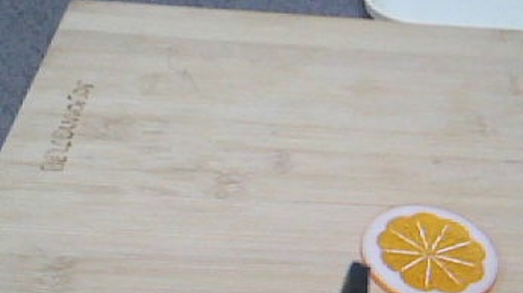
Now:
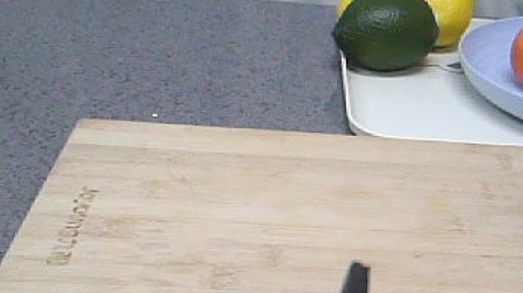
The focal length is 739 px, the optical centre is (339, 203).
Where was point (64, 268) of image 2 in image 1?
[59, 174]
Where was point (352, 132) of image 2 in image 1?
[369, 15]
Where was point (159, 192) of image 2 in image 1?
[159, 87]
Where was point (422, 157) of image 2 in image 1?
[444, 46]
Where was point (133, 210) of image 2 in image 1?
[132, 108]
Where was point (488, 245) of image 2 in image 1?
[513, 148]
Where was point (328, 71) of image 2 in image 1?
out of view
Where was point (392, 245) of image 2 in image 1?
[409, 148]
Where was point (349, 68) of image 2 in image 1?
out of view
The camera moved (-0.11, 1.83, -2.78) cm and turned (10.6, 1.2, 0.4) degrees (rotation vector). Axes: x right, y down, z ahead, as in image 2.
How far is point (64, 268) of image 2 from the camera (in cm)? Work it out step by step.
In image 1: (59, 174)
Lens distortion: small
With the camera's turn undone = (59, 174) rotated by (-10.6, -1.2, -0.4) degrees = (38, 314)
Shift in y = 314 − 268 = 46 px
Pixels from centre = 314 − 203 = 111 px
Depth = (focal length × move down − pixels from centre × move ahead) ÷ shift = (739 × 1.83 − 111 × (-2.78)) ÷ 46 = (1352.37 − (-308.58)) ÷ 46 = 1660.95 ÷ 46 = 36.1 cm
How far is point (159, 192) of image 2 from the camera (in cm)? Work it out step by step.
In image 1: (159, 87)
Lens distortion: small
With the camera's turn undone = (159, 87) rotated by (-10.6, -1.2, -0.4) degrees = (144, 226)
Shift in y = 226 − 192 = 34 px
Pixels from centre = 226 − 203 = 23 px
Depth = (focal length × move down − pixels from centre × move ahead) ÷ shift = (739 × 1.83 − 23 × (-2.78)) ÷ 34 = (1352.37 − (-63.94)) ÷ 34 = 1416.31 ÷ 34 = 41.7 cm
